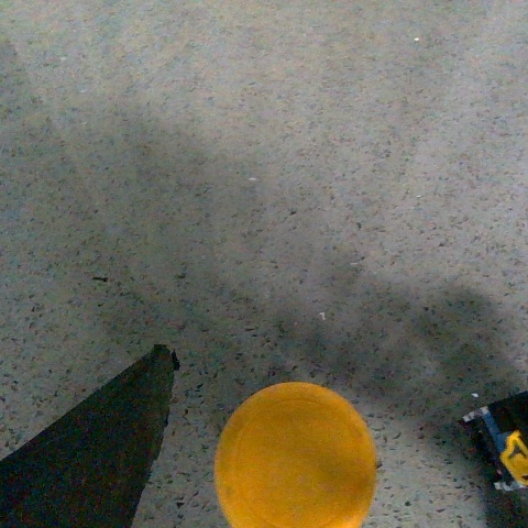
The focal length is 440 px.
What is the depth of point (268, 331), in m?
0.196
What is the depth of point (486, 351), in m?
0.201
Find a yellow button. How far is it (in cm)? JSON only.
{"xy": [295, 455], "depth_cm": 9.8}
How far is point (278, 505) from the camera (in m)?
0.093
